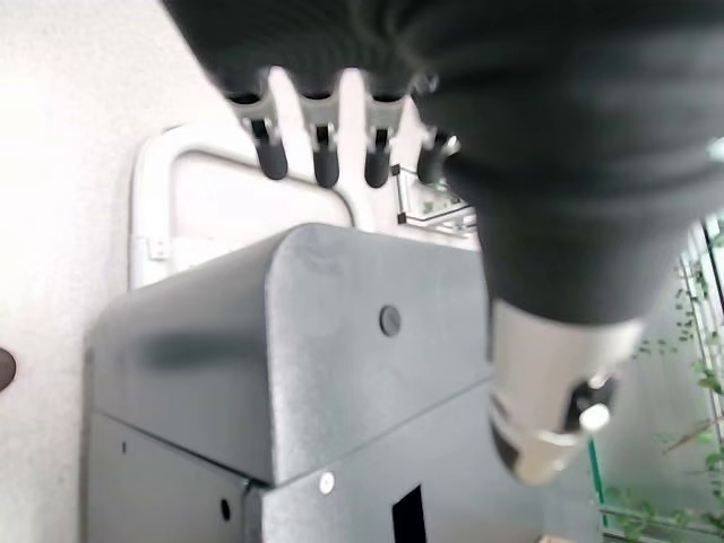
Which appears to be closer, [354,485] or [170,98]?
[354,485]

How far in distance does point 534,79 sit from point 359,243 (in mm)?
194

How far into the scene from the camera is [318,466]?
0.614 feet

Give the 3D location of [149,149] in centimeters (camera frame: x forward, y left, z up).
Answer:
(55.2, 33.9, 22.0)

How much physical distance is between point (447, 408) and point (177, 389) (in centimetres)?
20.7

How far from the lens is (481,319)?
36.5 centimetres

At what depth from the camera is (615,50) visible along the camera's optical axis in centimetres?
4.7

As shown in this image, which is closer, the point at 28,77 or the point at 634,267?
the point at 634,267

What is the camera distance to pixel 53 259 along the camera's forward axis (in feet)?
1.565

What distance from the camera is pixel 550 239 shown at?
0.213ft

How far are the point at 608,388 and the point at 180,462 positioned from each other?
0.839 feet

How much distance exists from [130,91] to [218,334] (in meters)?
0.586

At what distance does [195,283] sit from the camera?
0.262 meters

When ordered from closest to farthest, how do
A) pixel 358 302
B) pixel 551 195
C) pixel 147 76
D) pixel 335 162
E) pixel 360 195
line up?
pixel 551 195
pixel 335 162
pixel 358 302
pixel 147 76
pixel 360 195

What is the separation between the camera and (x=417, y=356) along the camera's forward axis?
0.269m

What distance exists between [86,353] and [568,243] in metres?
0.599

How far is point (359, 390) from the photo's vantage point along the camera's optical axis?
0.217 m

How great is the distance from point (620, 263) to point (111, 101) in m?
0.729

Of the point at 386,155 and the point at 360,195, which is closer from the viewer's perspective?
the point at 386,155

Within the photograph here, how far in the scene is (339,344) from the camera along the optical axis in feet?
0.696

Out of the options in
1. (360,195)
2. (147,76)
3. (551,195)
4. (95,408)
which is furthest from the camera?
(360,195)

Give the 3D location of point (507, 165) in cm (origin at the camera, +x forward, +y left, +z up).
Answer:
(6.3, -2.5, 2.2)

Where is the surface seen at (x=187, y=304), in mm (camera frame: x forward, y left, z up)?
(262, 134, -10)
